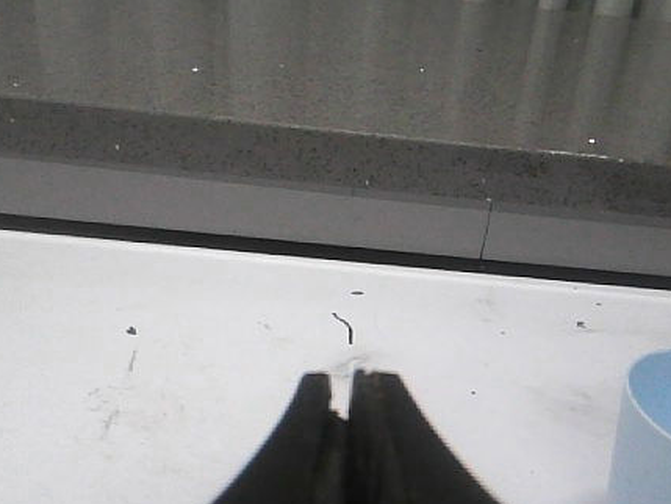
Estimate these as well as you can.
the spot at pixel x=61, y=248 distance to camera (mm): 528
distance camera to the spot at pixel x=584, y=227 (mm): 537
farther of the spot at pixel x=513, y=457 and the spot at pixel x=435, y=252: spot at pixel x=435, y=252
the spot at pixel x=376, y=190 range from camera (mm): 527
